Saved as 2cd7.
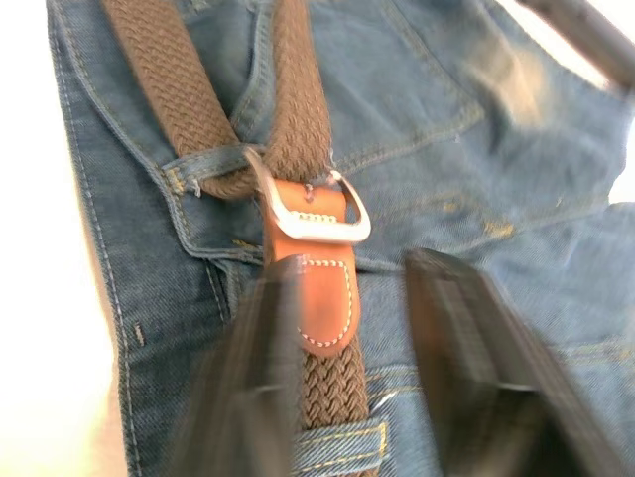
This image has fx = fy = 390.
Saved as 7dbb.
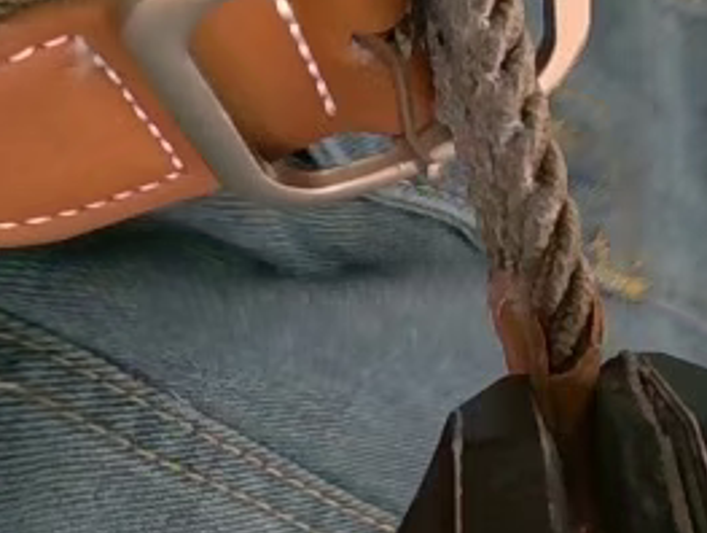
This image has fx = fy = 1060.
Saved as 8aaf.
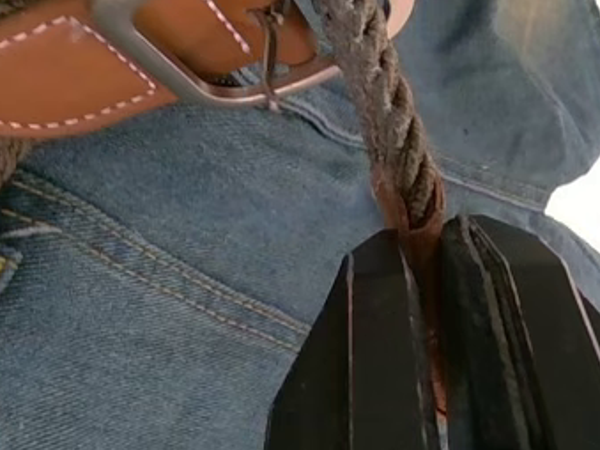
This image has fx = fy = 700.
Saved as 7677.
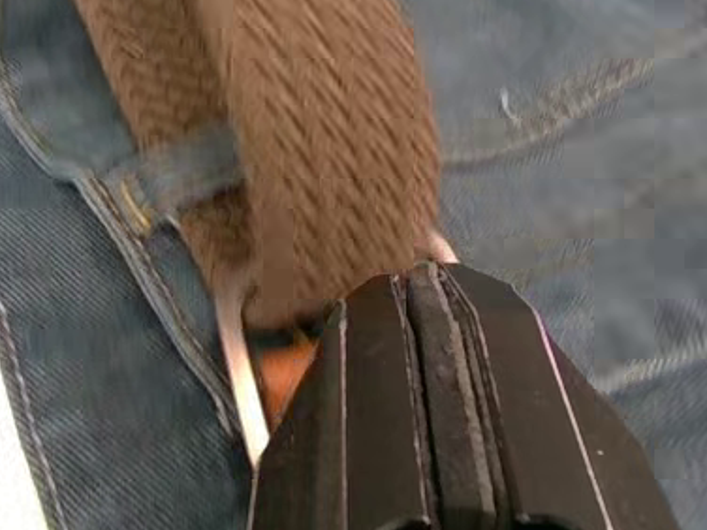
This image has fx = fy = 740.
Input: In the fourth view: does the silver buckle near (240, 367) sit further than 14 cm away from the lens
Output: No
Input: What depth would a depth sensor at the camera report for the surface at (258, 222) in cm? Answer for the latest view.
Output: 8.9 cm
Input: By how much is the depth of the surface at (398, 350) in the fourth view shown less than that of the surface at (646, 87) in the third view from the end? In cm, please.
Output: 18.0 cm
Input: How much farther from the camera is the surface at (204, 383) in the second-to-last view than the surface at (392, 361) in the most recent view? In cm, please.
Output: 12.1 cm
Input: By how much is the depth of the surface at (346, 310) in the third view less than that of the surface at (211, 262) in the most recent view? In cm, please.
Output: 4.1 cm
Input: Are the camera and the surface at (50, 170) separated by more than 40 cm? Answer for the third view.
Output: No
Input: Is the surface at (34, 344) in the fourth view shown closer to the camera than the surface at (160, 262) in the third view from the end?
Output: Yes
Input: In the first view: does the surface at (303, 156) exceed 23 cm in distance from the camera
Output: No
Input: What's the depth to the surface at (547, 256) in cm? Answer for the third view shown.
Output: 7.4 cm
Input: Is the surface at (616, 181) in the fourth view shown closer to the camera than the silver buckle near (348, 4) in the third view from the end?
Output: No
